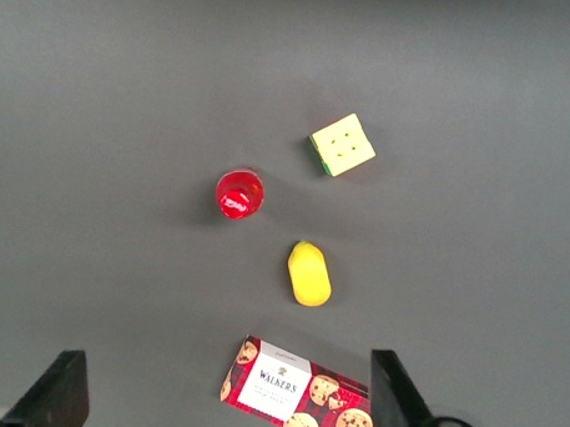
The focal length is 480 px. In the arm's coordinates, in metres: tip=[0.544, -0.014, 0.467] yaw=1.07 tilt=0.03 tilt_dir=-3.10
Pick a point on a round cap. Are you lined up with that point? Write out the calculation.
Round cap: pixel (238, 196)
Going straight down, the gripper lands at: (251, 213)
Error right in the image ~ -0.011 m
Error up in the image ~ 0.019 m
Image right, in the arm's axes = (cos(yaw), sin(yaw)) = (cos(1.07), sin(1.07)) = (0.480, 0.877)
Image up, in the arm's axes = (-sin(yaw), cos(yaw)) = (-0.877, 0.480)
Move = error right * image right + error up * image up = -0.011 * (0.480, 0.877) + 0.019 * (-0.877, 0.480) = (-0.022, -0.001) m
Goal = tip + move = (0.544, -0.014) + (-0.022, -0.001) = (0.522, -0.015) m
Length of the move = sqrt((-0.022)**2 + (-0.001)**2) = 0.022 m
Lined up (within 0.02 m)? 0.022 >= 0.02, so no
